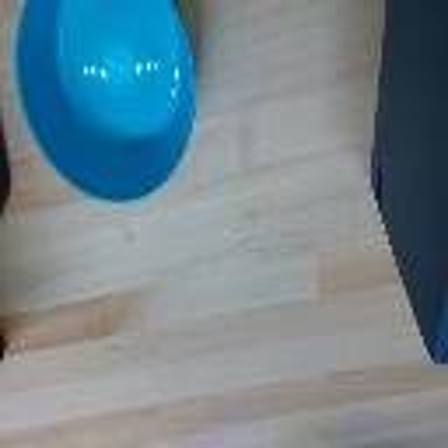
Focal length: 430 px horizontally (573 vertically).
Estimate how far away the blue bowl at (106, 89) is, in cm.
30.0
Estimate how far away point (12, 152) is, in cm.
34.9
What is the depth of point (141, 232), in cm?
38.0
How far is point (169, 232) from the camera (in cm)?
38.0
